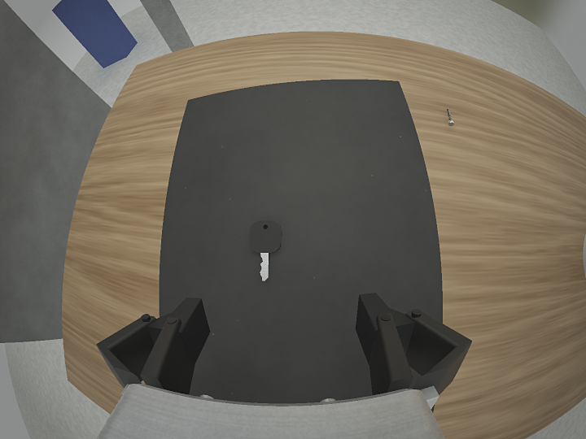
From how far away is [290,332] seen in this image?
0.583 ft

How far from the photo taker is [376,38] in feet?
0.832

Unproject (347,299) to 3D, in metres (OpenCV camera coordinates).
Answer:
(0.044, 0.065, 0.179)

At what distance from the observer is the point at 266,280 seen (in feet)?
0.626

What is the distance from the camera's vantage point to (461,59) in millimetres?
233

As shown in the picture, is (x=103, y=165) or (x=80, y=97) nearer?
(x=103, y=165)

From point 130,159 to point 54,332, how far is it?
472 millimetres

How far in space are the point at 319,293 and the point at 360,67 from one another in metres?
0.262

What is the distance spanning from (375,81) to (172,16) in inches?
69.98

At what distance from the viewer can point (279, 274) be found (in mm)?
191

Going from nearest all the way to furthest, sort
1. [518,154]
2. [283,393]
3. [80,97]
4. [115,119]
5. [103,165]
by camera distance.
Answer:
[283,393]
[518,154]
[103,165]
[115,119]
[80,97]

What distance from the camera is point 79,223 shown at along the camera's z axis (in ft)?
0.775

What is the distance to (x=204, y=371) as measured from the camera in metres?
0.175

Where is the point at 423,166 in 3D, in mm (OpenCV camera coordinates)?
(127, -52, 199)

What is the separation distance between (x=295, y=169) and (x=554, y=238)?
0.334 m

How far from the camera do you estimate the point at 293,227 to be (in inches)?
7.84

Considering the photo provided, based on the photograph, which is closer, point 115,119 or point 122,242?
point 122,242
